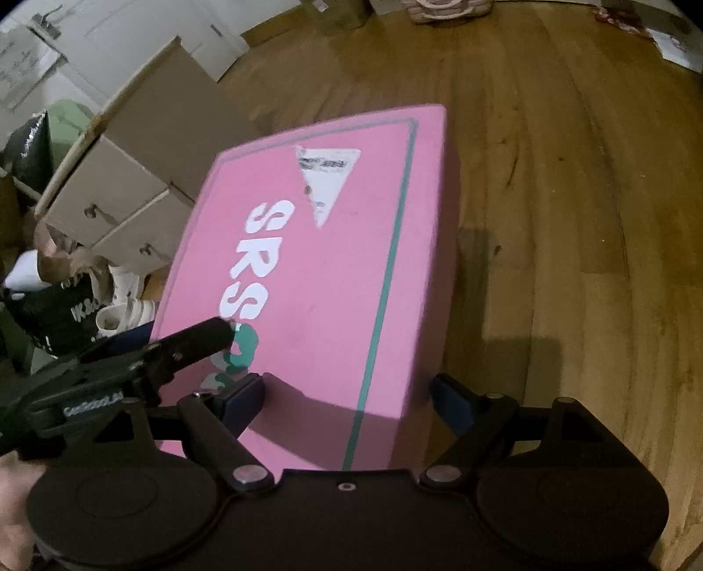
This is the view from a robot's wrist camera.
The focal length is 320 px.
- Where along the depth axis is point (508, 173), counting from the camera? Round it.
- approx. 16 inches
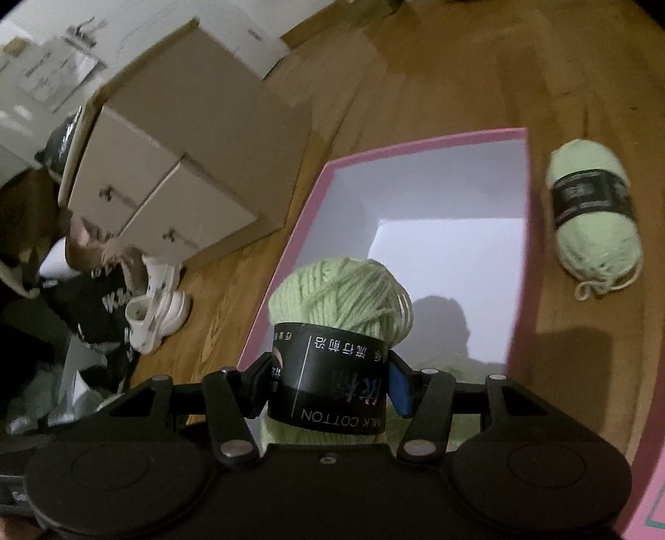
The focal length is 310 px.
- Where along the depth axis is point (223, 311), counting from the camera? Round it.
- approx. 20 inches
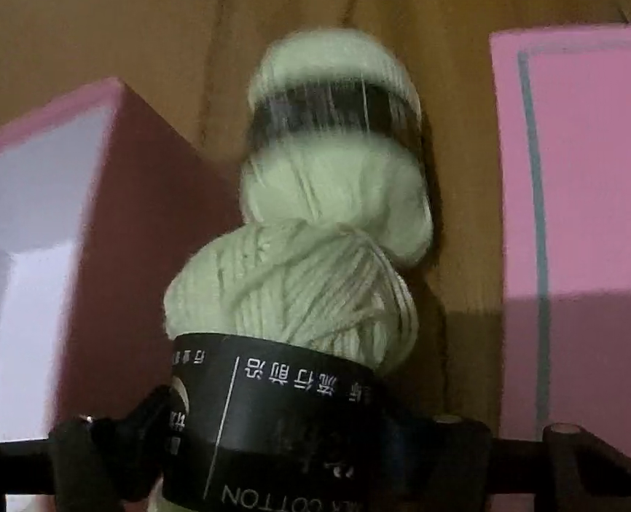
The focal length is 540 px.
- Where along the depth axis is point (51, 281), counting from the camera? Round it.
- approx. 12 inches
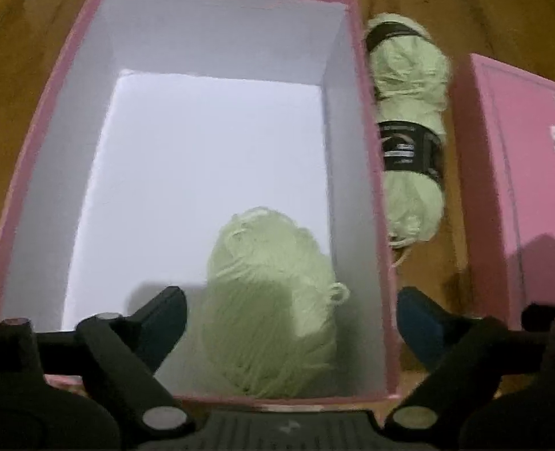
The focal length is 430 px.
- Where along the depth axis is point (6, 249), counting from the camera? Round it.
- approx. 7 inches
